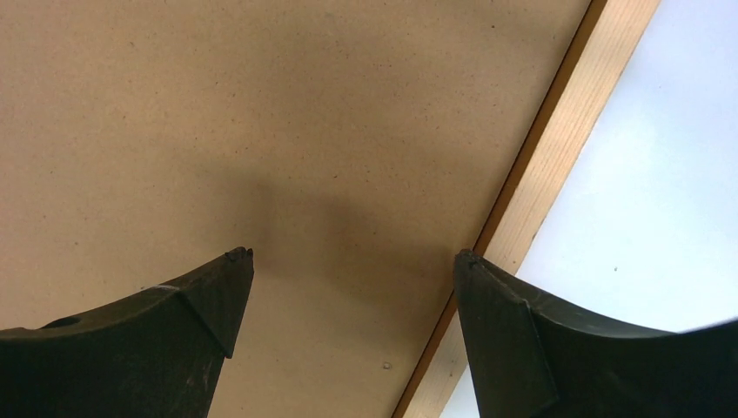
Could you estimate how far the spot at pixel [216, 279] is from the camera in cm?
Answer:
11.3 cm.
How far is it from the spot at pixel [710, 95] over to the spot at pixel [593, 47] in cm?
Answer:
5.0 cm.
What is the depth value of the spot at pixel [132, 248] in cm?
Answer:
18.8 cm.
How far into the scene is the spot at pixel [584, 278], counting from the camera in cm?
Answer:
16.0 cm.
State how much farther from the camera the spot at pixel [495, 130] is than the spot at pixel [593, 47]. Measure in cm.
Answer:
2.2 cm.
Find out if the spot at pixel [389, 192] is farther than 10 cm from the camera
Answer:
Yes.
